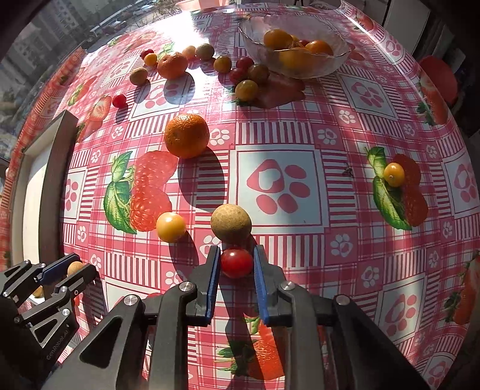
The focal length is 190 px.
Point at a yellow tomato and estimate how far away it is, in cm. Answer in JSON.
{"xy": [171, 226], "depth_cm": 12.2}
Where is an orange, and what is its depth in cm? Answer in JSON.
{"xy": [187, 136], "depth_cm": 12.6}
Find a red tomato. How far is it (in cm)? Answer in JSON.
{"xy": [236, 262], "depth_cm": 10.7}
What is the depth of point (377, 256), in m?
0.12
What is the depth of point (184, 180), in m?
0.15
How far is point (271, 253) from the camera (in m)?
0.13
